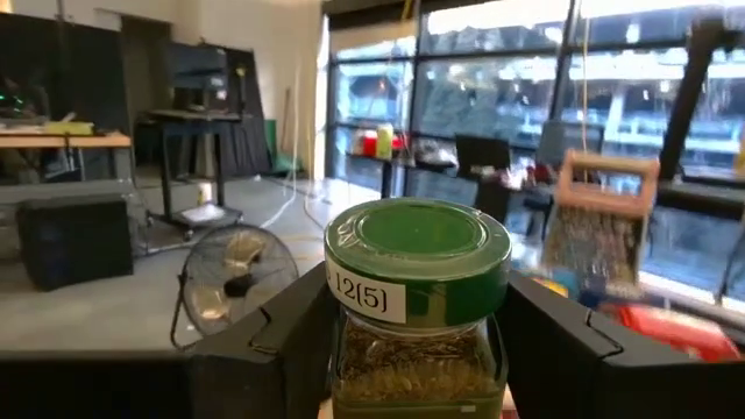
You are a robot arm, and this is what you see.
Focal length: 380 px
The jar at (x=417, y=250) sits 1.1 in from the gripper's fingertips.
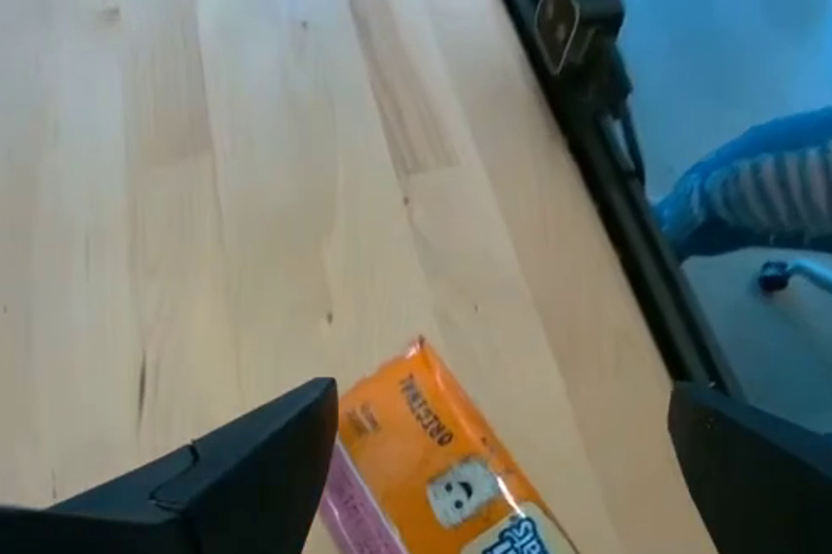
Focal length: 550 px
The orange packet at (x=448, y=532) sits 1.1 in from the gripper's fingertips.
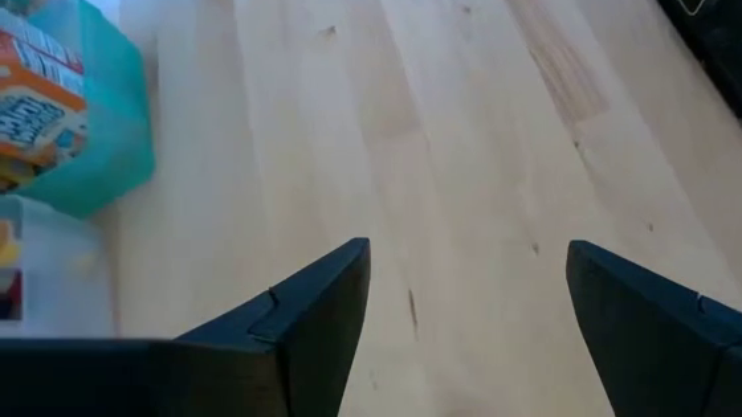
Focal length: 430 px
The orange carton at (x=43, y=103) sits 15.1 in from the gripper's fingertips.
